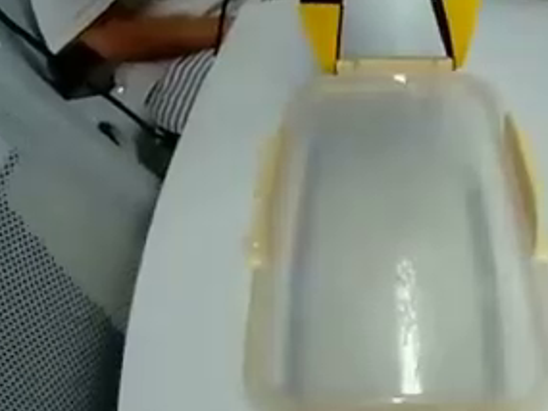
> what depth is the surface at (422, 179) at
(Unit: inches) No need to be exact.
8 in
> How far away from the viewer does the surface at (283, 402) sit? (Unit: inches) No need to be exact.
7 in
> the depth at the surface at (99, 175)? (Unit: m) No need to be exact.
0.28 m
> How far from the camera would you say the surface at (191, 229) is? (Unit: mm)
271 mm
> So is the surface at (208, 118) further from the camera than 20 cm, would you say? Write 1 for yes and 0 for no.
1
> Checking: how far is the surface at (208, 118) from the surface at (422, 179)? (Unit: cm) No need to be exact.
20 cm
